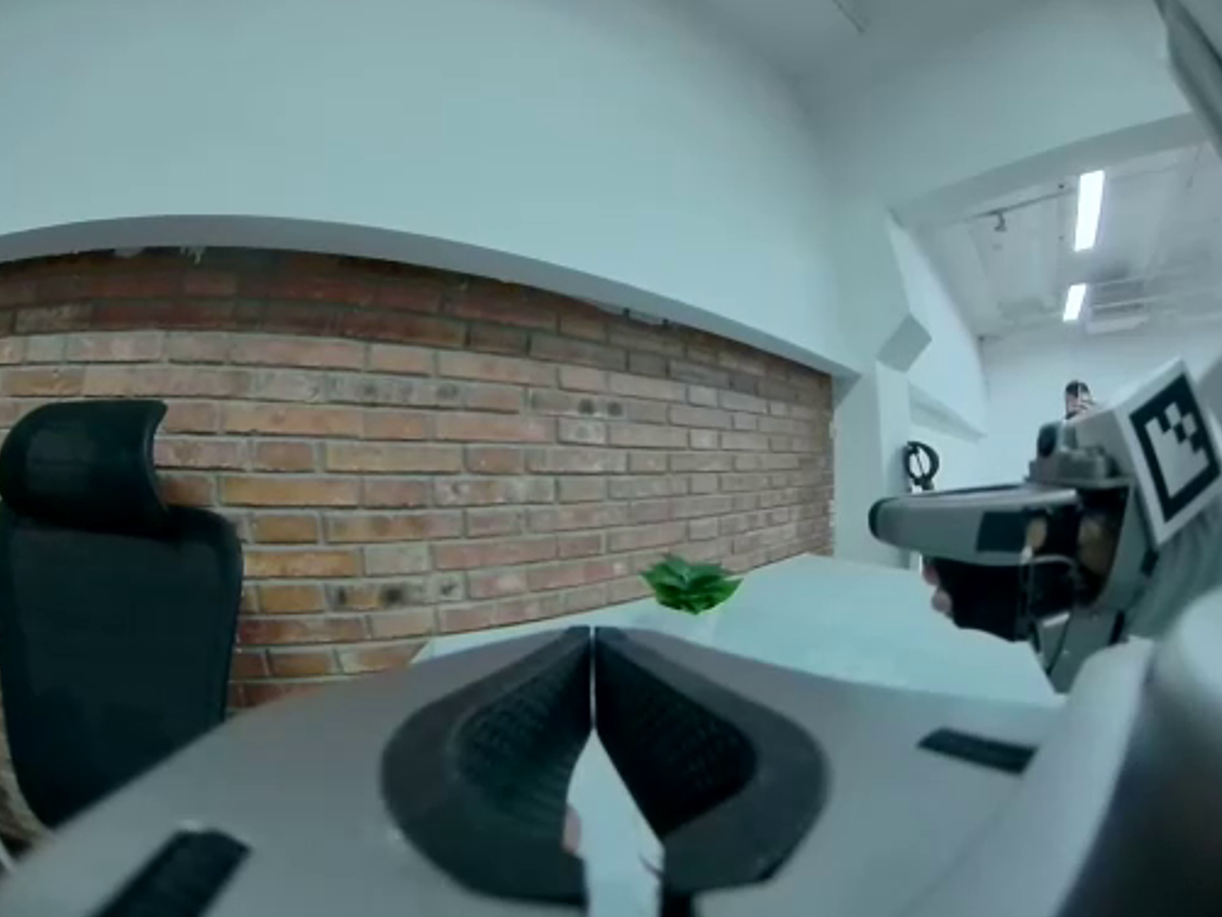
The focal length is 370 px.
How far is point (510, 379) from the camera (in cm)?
69.4
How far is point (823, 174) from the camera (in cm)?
130.7
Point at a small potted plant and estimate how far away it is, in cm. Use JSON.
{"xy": [686, 588], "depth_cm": 54.2}
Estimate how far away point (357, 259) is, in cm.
54.8
